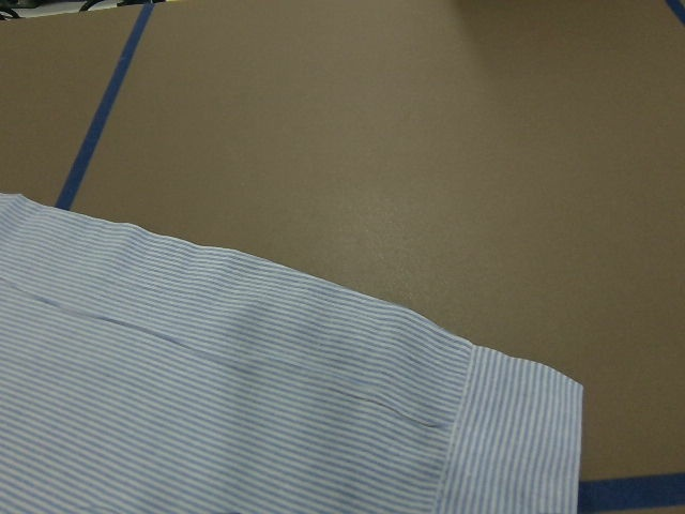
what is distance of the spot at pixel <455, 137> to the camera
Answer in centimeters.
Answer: 28.6 centimeters.
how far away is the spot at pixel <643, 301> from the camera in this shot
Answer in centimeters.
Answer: 21.3 centimeters.
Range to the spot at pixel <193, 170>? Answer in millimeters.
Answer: 285 millimeters.
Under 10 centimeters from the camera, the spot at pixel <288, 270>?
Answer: No.
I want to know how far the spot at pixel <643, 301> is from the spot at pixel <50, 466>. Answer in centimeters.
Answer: 25.0 centimeters.
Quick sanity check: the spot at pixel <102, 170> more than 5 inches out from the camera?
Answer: Yes.
